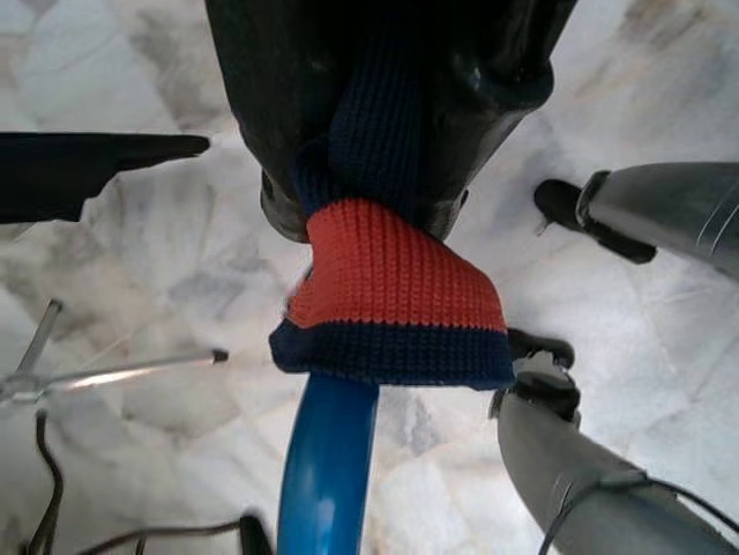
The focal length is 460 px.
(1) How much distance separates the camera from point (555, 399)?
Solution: 47.6 cm
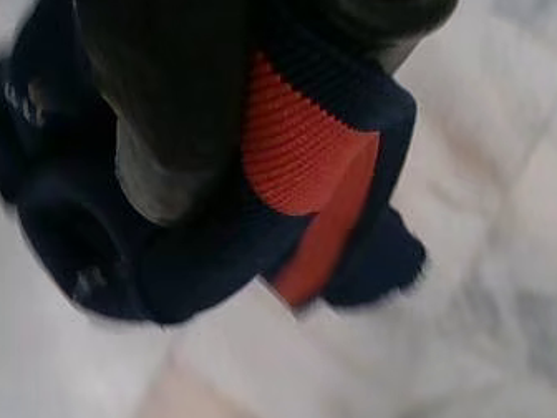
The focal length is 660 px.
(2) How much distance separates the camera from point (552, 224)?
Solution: 83.1 cm
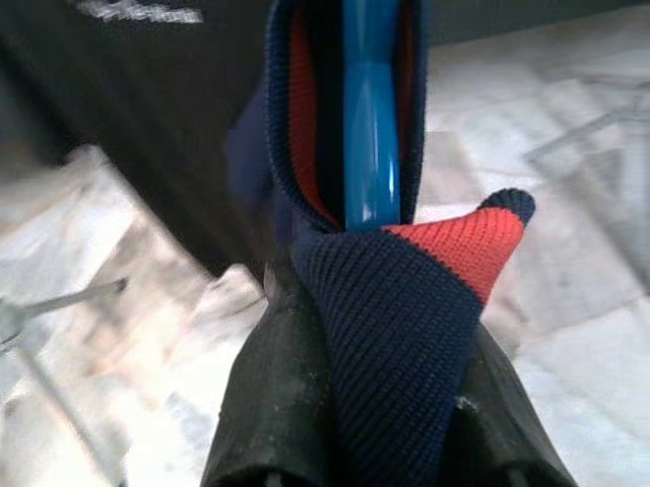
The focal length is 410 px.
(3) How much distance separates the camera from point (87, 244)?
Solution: 100.7 cm
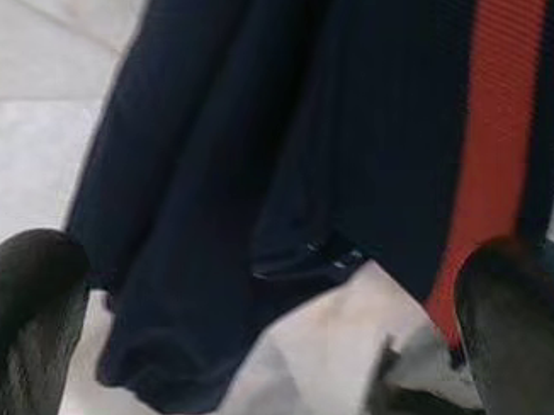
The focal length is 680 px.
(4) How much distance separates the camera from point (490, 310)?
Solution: 9.1 cm
